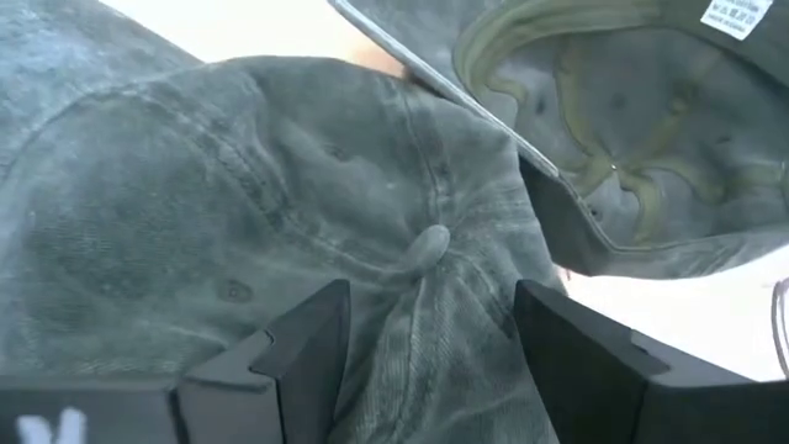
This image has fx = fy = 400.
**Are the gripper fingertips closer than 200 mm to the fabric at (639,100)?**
no

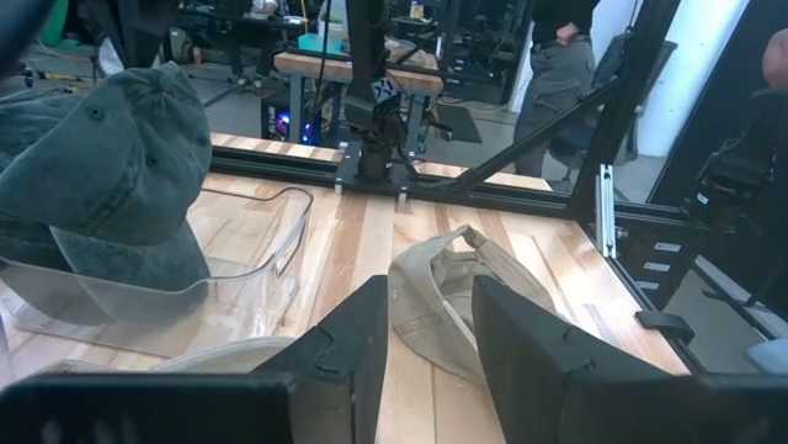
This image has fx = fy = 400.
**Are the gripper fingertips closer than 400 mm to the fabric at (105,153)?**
yes

